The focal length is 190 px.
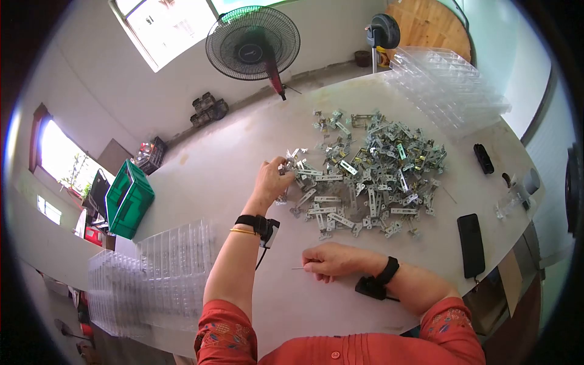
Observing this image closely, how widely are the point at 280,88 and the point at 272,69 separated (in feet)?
0.433

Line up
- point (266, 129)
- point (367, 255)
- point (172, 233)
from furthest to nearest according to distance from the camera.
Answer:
point (266, 129)
point (172, 233)
point (367, 255)

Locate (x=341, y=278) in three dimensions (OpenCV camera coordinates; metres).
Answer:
(0.104, 0.199, 0.380)

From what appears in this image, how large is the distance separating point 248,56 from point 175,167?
2.034 feet

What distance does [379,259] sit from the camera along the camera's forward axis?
0.318 m

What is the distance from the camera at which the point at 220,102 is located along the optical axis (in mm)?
2236

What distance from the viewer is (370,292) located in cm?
33.3

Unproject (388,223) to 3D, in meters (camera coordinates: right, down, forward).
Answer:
(0.229, 0.084, 0.416)

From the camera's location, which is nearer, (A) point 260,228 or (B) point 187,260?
(A) point 260,228

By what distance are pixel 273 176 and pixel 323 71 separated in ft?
7.664

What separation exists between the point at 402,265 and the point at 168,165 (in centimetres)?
102.3

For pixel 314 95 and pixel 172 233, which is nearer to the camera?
pixel 172 233

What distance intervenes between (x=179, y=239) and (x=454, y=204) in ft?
2.743

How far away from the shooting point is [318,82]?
2.005m

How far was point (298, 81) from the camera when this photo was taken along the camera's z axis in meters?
2.101

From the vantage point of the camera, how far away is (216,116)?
2.320 meters

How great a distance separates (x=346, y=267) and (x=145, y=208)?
929 mm

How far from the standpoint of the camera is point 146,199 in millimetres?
704

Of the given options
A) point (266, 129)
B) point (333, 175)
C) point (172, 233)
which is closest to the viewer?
point (333, 175)

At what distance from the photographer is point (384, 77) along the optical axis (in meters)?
0.677

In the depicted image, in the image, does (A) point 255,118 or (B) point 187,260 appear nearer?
(B) point 187,260

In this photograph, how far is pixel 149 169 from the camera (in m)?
2.210

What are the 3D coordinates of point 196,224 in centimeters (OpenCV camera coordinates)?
(-31.3, 11.2, 52.7)
